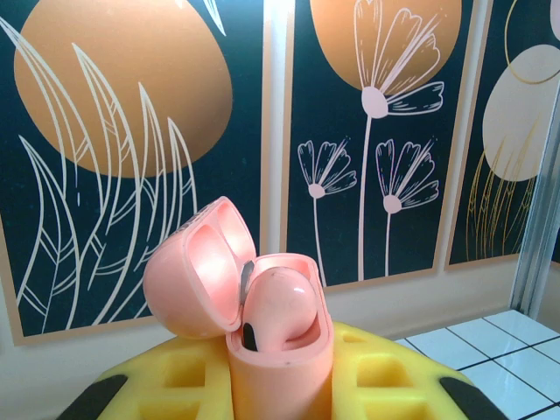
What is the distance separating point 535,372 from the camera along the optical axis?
0.552m

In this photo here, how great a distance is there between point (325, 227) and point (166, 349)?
0.488m

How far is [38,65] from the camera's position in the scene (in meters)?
0.365

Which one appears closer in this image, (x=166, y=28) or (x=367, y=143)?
(x=166, y=28)

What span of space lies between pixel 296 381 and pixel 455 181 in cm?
65.8

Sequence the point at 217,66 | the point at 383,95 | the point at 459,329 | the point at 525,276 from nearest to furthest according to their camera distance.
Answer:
the point at 217,66 → the point at 383,95 → the point at 459,329 → the point at 525,276

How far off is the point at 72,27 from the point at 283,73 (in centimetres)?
24.7

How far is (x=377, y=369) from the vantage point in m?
0.070

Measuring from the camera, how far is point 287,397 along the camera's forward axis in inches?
2.40

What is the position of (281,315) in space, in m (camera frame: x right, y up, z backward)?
(0.001, -0.020, -0.065)

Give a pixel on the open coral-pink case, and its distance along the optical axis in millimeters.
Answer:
(197,280), 58 millimeters

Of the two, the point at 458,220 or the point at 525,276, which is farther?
the point at 525,276

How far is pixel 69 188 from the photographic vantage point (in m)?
0.405

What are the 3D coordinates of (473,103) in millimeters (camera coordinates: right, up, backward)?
(341, 189, -598)

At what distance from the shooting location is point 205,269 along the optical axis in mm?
70

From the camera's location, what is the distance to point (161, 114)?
421 mm

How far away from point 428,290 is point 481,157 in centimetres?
26.9

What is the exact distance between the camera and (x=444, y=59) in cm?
55.3
